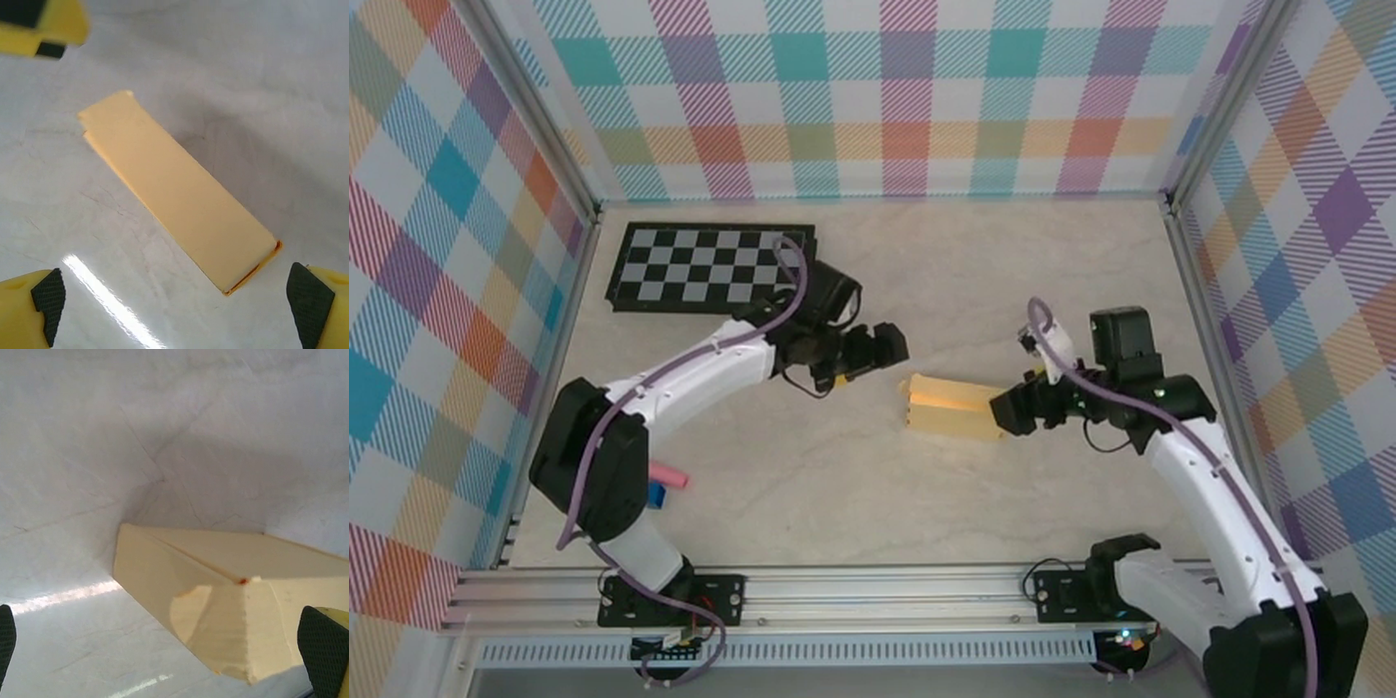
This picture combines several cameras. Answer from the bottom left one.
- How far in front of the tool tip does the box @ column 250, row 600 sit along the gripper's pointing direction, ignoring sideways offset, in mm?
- 34 mm from the fingertips.
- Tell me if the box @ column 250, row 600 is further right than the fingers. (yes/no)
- Yes
